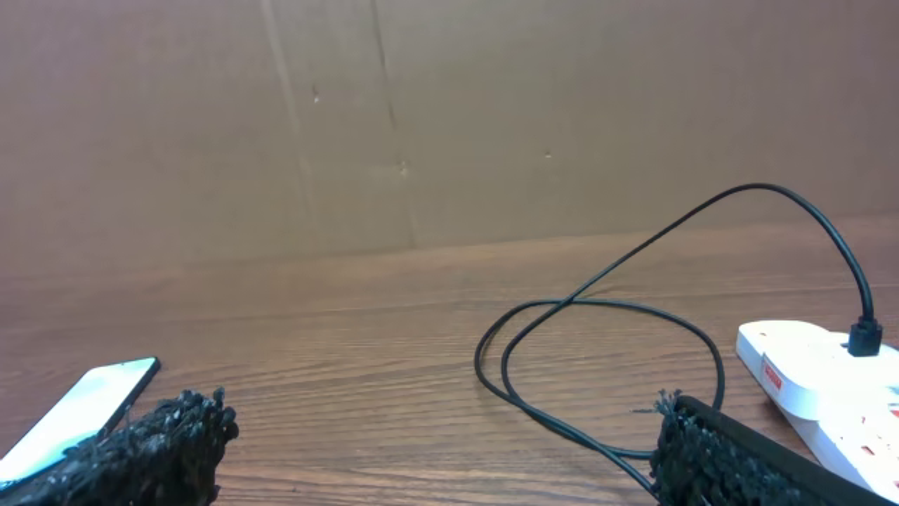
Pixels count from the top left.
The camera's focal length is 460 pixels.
- In a top-bottom mirrored copy of this photo, which side shows the power strip, left or right?
- Right.
- After a horizontal flip of this frame, like a selfie preview, where would the power strip appear: left or right?
- Left.
